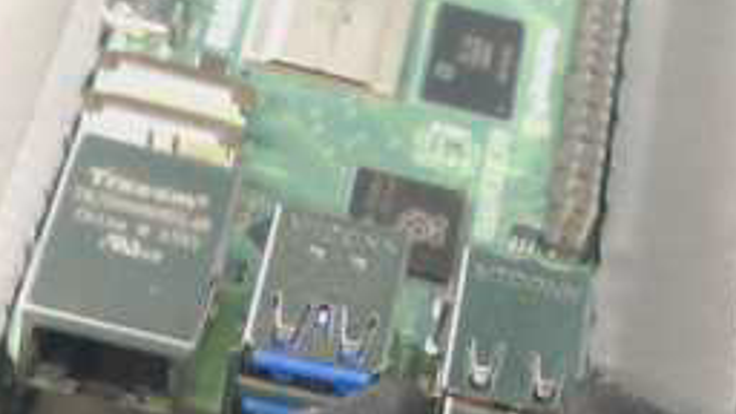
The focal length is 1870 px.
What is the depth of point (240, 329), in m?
0.181
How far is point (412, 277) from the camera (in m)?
0.192
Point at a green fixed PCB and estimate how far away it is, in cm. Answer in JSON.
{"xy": [349, 96], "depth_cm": 20.2}
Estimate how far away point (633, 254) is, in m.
0.199
